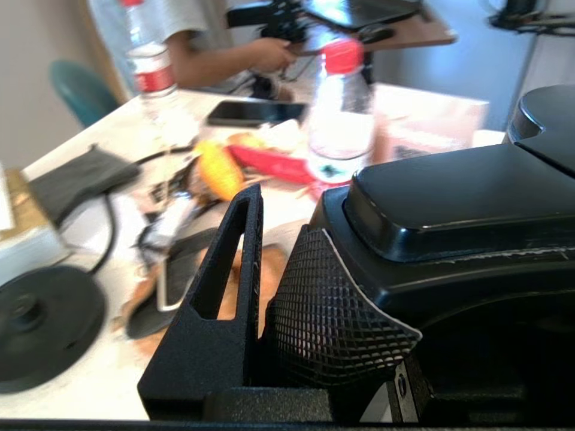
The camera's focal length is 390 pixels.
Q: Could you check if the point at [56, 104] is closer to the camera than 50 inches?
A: no
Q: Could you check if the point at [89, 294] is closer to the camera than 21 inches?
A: yes
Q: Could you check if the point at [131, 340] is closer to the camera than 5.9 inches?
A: no
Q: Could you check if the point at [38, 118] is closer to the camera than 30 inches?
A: no
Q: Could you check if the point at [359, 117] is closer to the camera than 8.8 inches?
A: no
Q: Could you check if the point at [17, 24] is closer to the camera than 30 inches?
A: no
